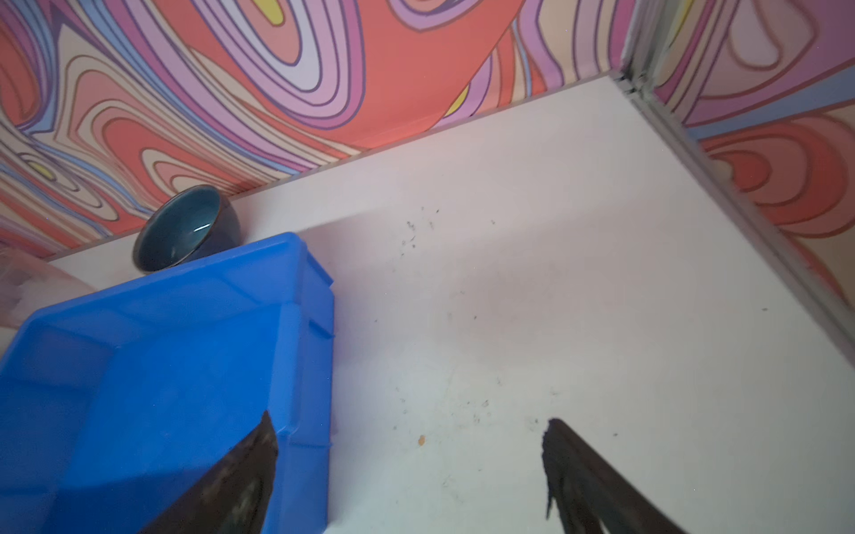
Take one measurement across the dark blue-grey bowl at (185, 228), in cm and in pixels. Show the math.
True span ≈ 14.6 cm
Opposite edges: (134, 243), (235, 210)
Span in the image = √((235 − 134)² + (243 − 210)²) = 106 px
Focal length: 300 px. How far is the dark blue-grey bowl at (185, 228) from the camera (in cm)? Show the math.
Depth = focal length × true span / span in the image = 300 × 14.6 / 106 = 41.3 cm
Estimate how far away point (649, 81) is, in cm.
42.4
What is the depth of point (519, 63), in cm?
42.6
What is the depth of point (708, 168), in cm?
35.1
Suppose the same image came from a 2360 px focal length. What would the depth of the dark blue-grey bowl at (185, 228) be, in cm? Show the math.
Depth = focal length × true span / span in the image = 2360 × 14.6 / 106 = 325.1 cm
